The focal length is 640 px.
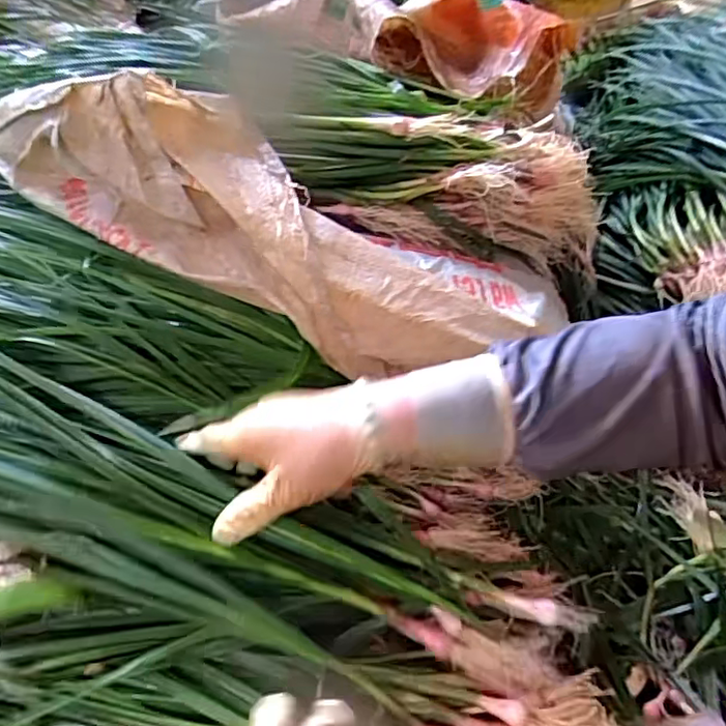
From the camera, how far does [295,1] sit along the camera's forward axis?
816mm

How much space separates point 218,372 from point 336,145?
0.239 meters

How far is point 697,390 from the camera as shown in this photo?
34.3 cm

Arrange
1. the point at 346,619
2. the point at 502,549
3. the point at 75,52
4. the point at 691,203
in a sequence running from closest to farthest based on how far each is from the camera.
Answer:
the point at 346,619
the point at 502,549
the point at 75,52
the point at 691,203

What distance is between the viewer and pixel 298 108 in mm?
581

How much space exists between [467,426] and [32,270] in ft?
1.095

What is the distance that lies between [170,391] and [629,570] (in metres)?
0.401

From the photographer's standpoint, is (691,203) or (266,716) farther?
(691,203)

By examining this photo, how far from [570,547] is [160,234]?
44.9 centimetres

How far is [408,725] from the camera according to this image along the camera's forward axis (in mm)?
370

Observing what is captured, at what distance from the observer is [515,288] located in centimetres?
55.2

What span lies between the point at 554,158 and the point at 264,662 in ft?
1.648

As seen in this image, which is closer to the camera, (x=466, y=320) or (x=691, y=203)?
(x=466, y=320)

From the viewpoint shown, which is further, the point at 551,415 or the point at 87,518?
the point at 87,518

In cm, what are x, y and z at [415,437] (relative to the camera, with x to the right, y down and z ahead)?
(2.9, 4.1, 35.2)

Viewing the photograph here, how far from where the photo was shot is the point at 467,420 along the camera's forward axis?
13.94 inches

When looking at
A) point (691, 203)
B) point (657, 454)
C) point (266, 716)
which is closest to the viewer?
point (266, 716)

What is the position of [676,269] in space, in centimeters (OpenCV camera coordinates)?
(34.3, -10.2, 70.9)

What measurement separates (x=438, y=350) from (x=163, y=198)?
0.222 m

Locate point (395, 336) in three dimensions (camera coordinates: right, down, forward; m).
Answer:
(0.022, -0.019, 0.438)

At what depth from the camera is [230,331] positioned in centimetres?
46.5

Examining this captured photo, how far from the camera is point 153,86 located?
1.415 ft

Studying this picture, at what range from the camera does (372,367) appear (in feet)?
1.468
